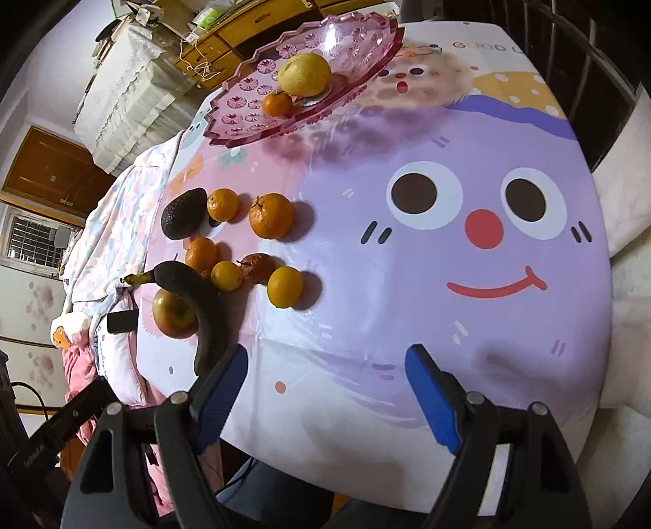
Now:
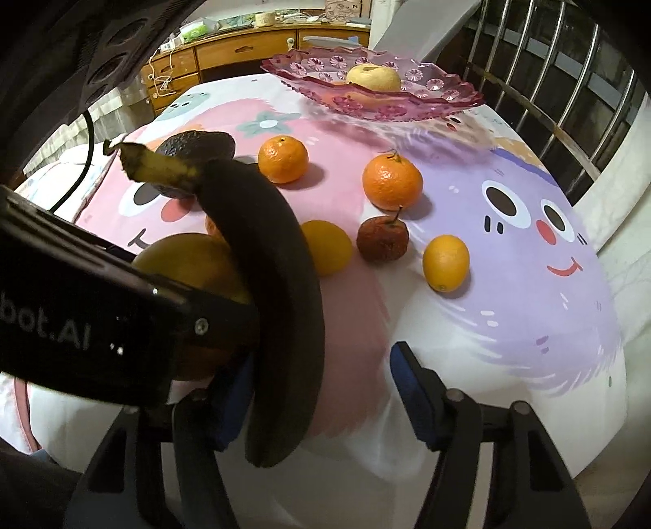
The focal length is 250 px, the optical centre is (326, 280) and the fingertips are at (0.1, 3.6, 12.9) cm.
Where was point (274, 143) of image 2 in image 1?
[211, 199]
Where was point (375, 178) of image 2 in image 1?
[251, 221]
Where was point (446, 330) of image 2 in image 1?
[287, 332]
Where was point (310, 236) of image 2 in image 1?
[214, 274]
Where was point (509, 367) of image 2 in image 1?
[335, 375]
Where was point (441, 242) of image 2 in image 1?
[278, 273]
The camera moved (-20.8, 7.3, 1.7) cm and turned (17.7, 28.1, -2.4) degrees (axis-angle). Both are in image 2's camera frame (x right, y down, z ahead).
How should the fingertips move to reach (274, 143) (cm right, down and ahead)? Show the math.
Match in image 1: (211, 199)
Lens distortion: too large to triangulate
Depth by eye: about 16.7 cm
Right of the camera: about -4.0 cm
Down from the camera: about -10.5 cm
From the fingertips = (right, down, depth) - fingertips = (-4.0, -10.5, 16.7) - (0.1, 3.6, 12.9) = (-4.1, -14.1, 3.8) cm
Between the fingers? no
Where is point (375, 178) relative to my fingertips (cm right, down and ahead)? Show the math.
Match in image 1: (251, 221)
Lens distortion: small
With the camera's turn undone = (251, 221) rotated by (-17.7, -28.1, 2.4) degrees = (85, 287)
Shift in x = 85 - 375 = -290 px
Pixels from centre = 85 - 326 = -241 px
Depth = (focal length * move right - pixels from centre * move ahead) / shift = (250 * (-20.8) - (-241) * 1.7) / (-290) = (-5200 - (-409.7)) / (-290) = -4790.3 / (-290) = 16.5 cm
Right of the camera: about 3.5 cm
Down from the camera: about -7.3 cm
From the fingertips = (right, down, depth) - fingertips = (3.5, -7.3, 16.5) - (0.1, 3.6, 12.9) = (3.4, -10.9, 3.6) cm
Between the fingers? no
